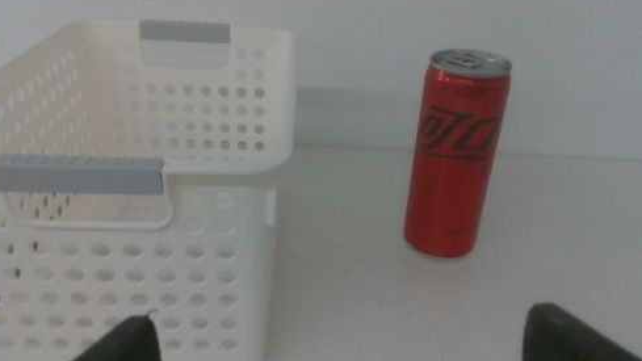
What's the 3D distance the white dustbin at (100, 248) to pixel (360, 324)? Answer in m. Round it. Looks like 0.17 metres.
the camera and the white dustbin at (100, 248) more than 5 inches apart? Yes
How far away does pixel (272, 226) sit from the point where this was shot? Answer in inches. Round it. About 12 inches from the camera.
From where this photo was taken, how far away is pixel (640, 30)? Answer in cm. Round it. Its depth is about 57 centimetres.
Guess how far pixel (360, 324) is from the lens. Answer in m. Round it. 0.38 metres.
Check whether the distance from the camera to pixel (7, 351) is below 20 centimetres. No
